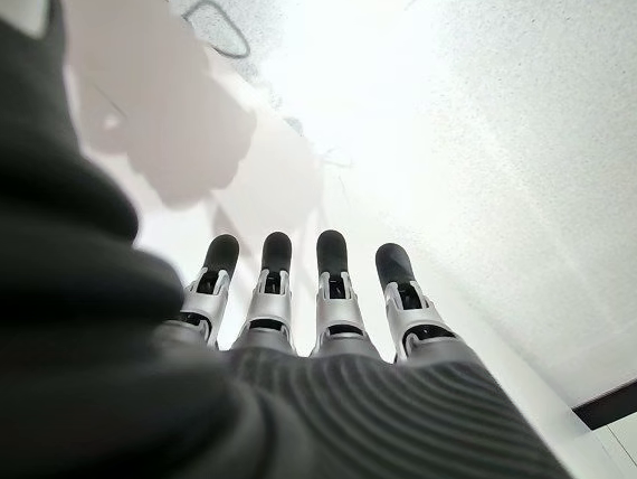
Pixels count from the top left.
1. The surface at column 523, row 331 — depth?
a) 60.3 inches b) 21.7 inches c) 13.0 inches d) 36.2 inches
d
2. Give me the depth of the surface at column 313, row 139.
a) 24.7 inches b) 48.3 inches
a
3. Has the surface at column 554, row 35 got more than 50 inches of space between it and the camera?
a) No b) Yes
a
4. How far is it from the surface at column 554, row 35 over to the surface at column 313, row 139?
a) 15.9 inches b) 9.2 inches
a
5. How far does the surface at column 581, row 212 sit from the surface at column 519, row 359?
a) 26.6 inches b) 16.9 inches
b
6. The surface at column 545, row 107 is it farther from camera than the surface at column 581, row 212?
a) No b) Yes
a
